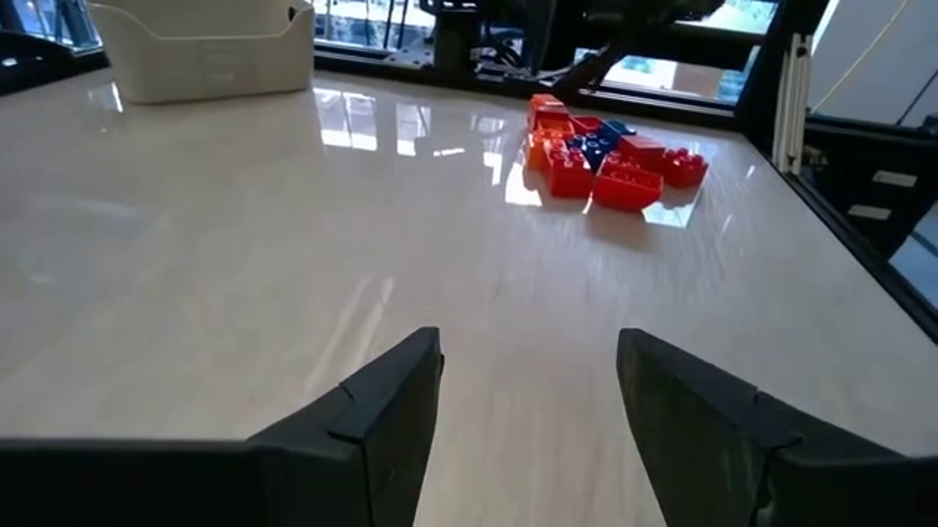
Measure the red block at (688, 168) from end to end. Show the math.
Actual size ≈ 3.9 cm
Edges: (661, 168), (707, 168)
Size in pixels = 707 − 661 = 46 px
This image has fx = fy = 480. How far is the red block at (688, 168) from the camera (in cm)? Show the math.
Depth = focal length × actual size / size in pixels = 480 × 3.9 / 46 = 40.7 cm
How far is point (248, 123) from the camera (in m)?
0.422
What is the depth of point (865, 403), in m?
0.227
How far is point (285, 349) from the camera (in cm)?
21.7
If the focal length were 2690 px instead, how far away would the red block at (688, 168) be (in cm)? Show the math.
Depth = focal length × actual size / size in pixels = 2690 × 3.9 / 46 = 228.1 cm
